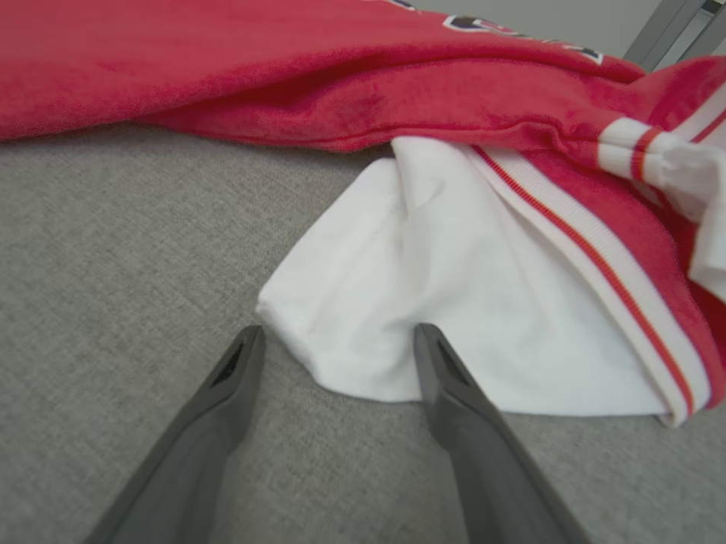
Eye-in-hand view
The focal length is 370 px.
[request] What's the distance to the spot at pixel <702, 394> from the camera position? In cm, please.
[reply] Approx. 10.7 centimetres.
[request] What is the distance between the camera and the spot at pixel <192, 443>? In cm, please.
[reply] Approx. 6.4 centimetres.
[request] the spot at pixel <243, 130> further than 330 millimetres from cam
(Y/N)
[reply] N.
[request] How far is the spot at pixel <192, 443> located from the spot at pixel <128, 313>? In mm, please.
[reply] Approx. 48 millimetres.
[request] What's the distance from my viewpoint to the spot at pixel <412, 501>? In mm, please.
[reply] Approx. 86 millimetres.
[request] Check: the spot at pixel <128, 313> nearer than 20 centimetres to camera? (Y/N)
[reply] Y.
